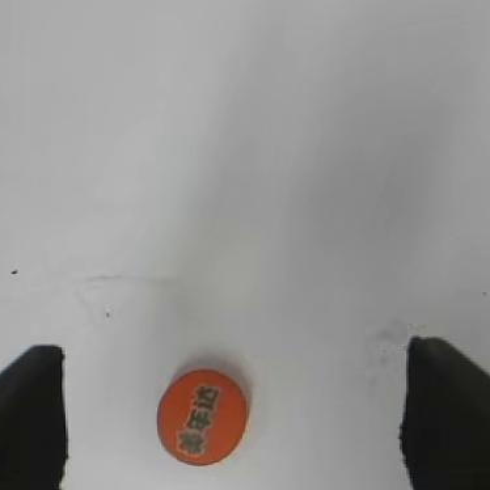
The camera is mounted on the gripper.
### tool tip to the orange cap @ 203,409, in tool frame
Left: 0.9 cm / down: 5.5 cm / forward: 6.6 cm.

